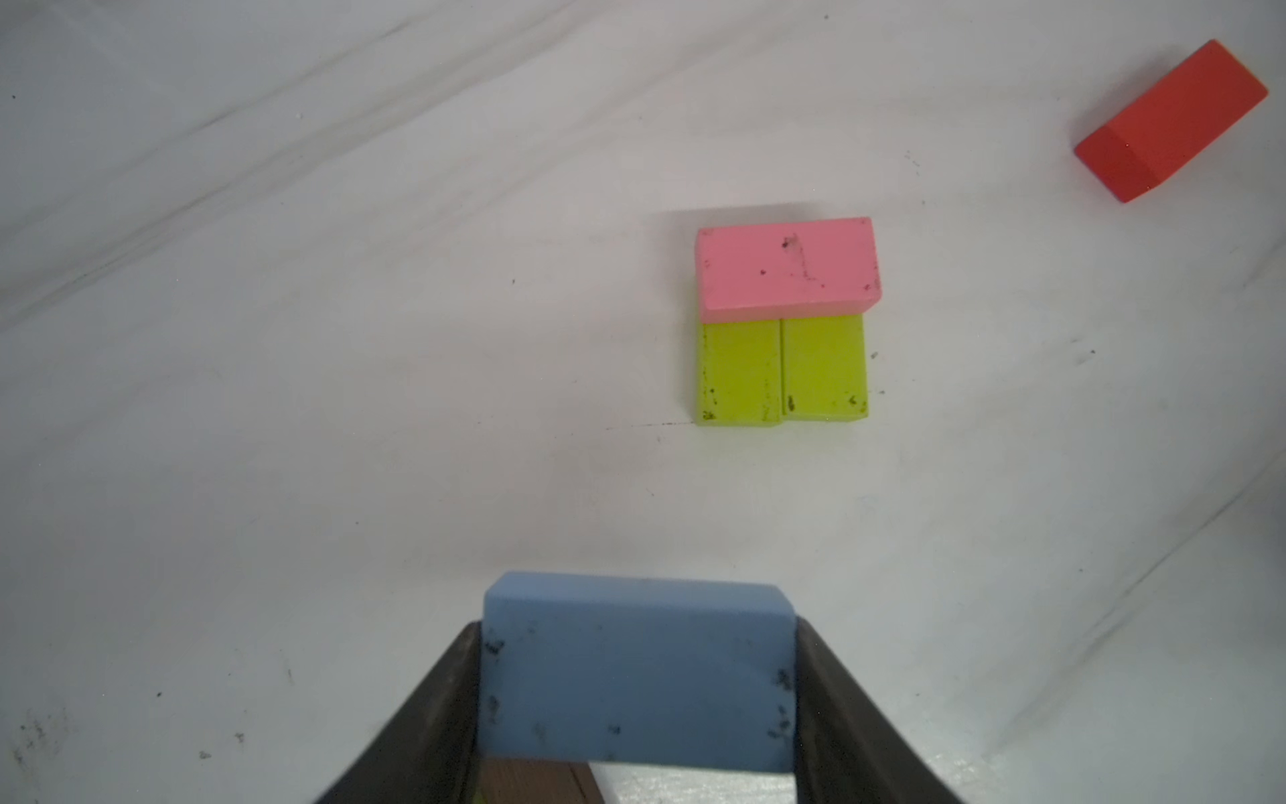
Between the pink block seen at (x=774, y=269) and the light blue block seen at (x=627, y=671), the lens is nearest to the light blue block.
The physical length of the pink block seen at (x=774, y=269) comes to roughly 6.0cm.
